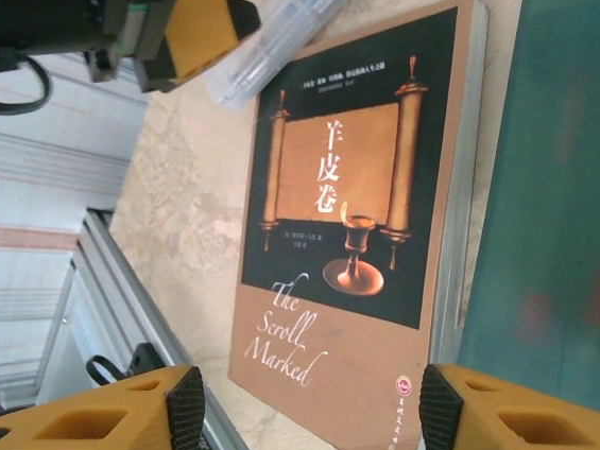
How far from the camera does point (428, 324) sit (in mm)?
171

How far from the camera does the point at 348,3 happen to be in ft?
0.81

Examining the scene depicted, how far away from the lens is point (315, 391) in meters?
0.21

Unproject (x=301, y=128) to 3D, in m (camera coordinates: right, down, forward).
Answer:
(0.001, -0.056, 0.244)

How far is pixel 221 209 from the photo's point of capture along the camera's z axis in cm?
31.7

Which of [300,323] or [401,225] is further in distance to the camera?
[300,323]

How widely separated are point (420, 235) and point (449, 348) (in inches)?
2.04

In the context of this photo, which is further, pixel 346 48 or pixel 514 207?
pixel 346 48

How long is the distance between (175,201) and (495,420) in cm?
33.4

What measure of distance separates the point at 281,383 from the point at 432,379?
16.2 cm

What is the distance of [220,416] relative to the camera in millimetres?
297

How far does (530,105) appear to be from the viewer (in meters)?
0.17

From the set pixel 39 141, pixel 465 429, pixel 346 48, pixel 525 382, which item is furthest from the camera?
pixel 39 141

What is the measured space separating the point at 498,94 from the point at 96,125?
42.6 cm

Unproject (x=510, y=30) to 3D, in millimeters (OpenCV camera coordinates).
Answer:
(92, -85, 180)

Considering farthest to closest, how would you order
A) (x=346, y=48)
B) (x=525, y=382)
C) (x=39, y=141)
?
(x=39, y=141)
(x=346, y=48)
(x=525, y=382)

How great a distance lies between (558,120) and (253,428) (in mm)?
244

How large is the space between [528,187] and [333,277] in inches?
3.86

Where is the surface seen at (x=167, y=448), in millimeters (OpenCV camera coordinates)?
(-24, 40, 74)

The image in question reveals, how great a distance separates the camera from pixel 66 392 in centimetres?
50.6

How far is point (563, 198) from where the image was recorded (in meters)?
0.16

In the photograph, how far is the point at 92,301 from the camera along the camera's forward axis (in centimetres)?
47.6

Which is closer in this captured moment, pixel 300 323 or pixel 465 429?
pixel 465 429
